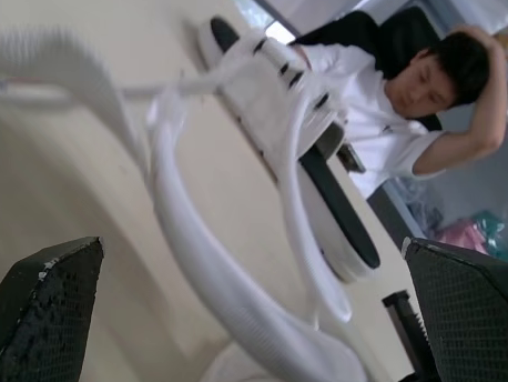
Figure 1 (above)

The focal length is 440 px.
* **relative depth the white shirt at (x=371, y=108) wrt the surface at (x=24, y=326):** 111 cm
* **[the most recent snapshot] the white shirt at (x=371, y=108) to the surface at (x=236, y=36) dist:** 83 cm
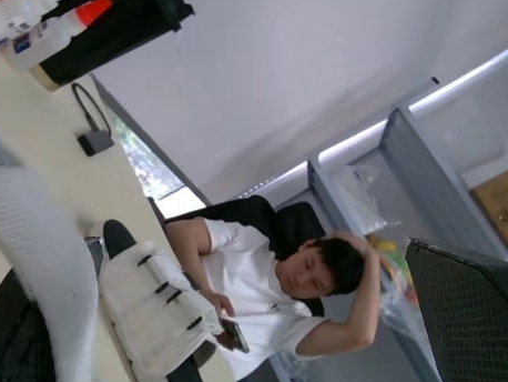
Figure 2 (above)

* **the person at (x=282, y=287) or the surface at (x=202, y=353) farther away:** the person at (x=282, y=287)
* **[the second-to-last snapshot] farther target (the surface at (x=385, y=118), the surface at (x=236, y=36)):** the surface at (x=385, y=118)
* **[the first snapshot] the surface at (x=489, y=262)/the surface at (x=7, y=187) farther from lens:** the surface at (x=7, y=187)
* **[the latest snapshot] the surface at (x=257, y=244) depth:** 134 cm
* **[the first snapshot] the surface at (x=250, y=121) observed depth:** 37 cm
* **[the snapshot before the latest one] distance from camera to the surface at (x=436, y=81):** 111 cm
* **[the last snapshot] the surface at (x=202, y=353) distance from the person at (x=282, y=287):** 90 cm
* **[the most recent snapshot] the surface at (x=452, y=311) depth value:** 9 cm
